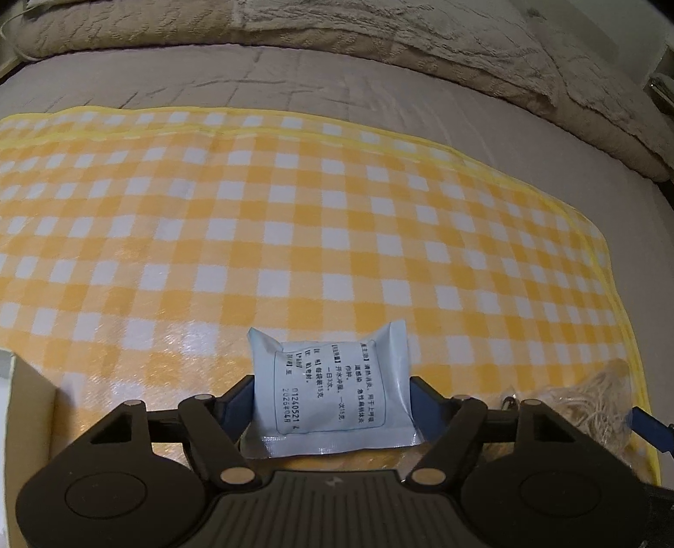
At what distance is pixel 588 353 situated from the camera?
0.222 m

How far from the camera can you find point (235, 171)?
23.8 cm

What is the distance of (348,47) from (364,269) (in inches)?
18.94

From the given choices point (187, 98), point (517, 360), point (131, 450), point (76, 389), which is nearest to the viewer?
point (131, 450)

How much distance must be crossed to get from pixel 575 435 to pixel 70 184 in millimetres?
348

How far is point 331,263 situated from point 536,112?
69.0cm

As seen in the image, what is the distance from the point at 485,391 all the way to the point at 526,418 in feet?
0.373

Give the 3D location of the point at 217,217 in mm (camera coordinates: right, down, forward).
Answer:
(-82, -40, 210)

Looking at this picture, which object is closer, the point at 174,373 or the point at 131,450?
the point at 131,450

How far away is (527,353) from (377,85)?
39.6cm

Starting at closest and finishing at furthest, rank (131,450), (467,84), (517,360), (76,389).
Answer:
(131,450) < (76,389) < (517,360) < (467,84)

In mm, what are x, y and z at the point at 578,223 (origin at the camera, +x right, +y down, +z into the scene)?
(310, -74, 327)

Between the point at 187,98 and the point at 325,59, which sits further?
the point at 325,59

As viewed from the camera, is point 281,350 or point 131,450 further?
point 281,350

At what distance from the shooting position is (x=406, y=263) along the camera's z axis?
8.69 inches

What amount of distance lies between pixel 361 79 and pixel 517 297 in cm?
36.3

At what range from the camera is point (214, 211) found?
21.3 cm

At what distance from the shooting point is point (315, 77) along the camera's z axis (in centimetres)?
38.1

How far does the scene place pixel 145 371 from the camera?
144 millimetres

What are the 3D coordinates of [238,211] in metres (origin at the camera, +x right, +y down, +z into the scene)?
(-0.069, -0.045, 0.216)

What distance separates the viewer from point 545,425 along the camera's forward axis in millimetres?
73

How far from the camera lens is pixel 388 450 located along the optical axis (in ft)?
0.469

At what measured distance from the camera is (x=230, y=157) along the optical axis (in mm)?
247
